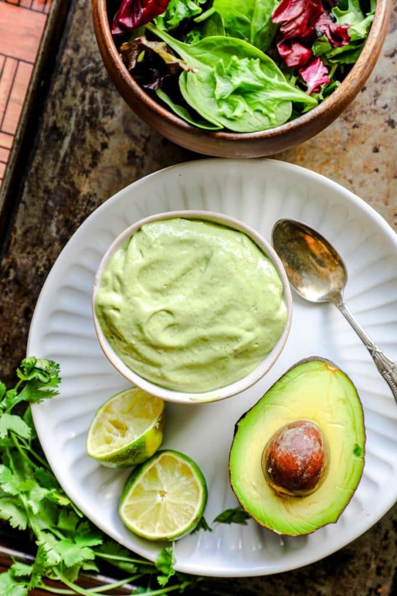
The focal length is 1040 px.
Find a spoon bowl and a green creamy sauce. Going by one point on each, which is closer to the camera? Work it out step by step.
Spoon bowl: pixel (309, 262), depth ≈ 58.8 cm
Green creamy sauce: pixel (191, 304), depth ≈ 53.2 cm
Comparison: 53.2 < 58.8
Answer: green creamy sauce
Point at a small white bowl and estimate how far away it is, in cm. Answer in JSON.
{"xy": [232, 386], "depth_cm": 54.5}
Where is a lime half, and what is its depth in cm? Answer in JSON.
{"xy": [164, 496], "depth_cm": 58.2}
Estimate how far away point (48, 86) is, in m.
0.622
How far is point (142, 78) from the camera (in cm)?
53.6
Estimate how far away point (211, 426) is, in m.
0.594
